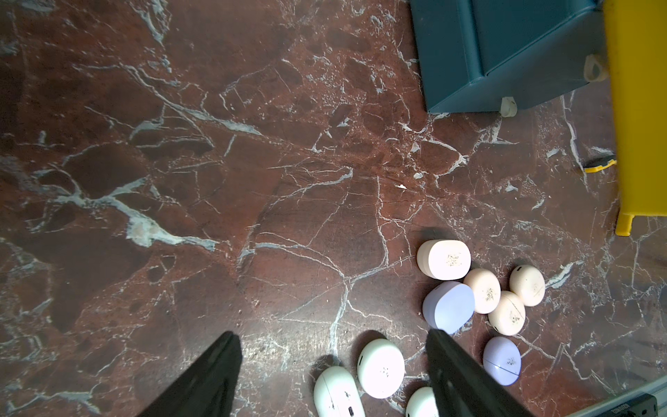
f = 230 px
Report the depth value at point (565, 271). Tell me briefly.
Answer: Somewhere near 357 millimetres.
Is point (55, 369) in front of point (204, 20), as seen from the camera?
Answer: yes
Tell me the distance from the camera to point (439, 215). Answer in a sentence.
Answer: The camera is 287 millimetres from point (439, 215).
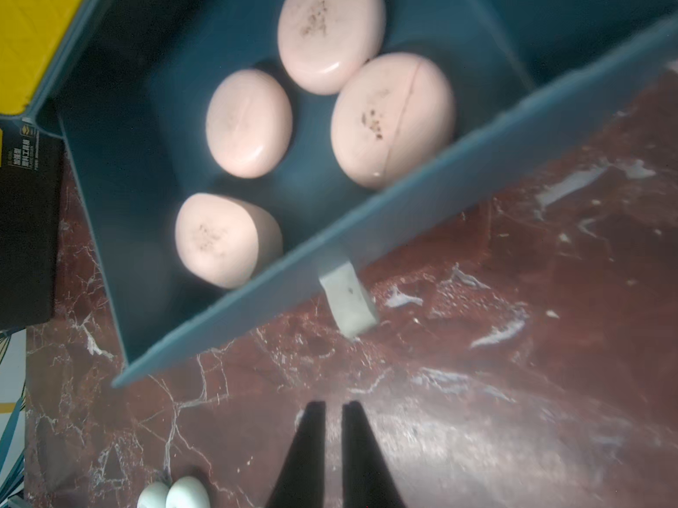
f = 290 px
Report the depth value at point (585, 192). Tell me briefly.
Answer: Somewhere near 162 millimetres.
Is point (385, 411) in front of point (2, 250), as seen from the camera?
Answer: yes
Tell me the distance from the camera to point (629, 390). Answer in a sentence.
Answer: The camera is 154 millimetres from point (629, 390).
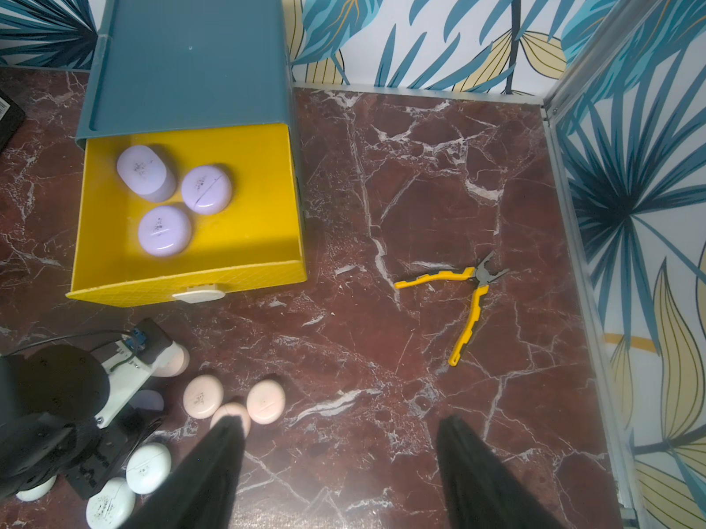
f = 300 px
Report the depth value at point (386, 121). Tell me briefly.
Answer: Somewhere near 560 millimetres.
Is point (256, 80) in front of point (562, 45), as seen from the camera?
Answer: yes
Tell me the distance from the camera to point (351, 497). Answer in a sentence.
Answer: The camera is 374 millimetres from point (351, 497).
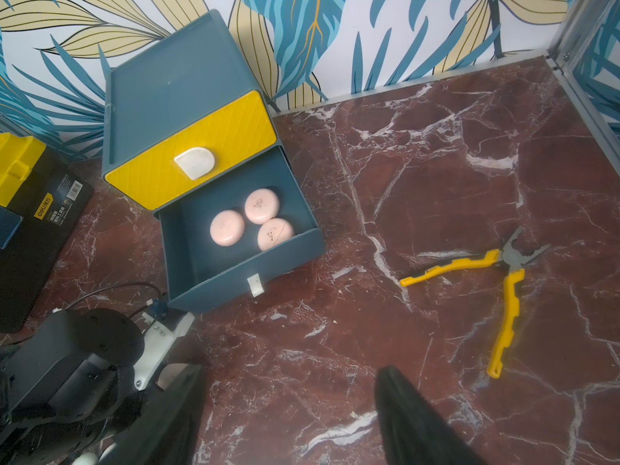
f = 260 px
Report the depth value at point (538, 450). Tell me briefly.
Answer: Somewhere near 283 millimetres.
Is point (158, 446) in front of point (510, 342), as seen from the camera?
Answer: yes
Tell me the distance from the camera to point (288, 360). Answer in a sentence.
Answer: The camera is 359 millimetres from point (288, 360).
